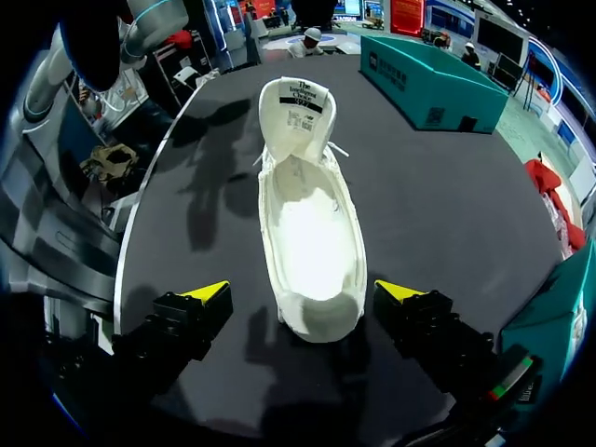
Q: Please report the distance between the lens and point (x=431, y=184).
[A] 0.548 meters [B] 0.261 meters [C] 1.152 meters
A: [B] 0.261 meters
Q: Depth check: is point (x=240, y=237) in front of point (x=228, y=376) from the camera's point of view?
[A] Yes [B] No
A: [B] No
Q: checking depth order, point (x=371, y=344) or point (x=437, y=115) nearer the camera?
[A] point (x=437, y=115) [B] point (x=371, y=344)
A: [B] point (x=371, y=344)
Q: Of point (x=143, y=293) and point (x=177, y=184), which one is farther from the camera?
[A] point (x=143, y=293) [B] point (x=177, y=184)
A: [B] point (x=177, y=184)
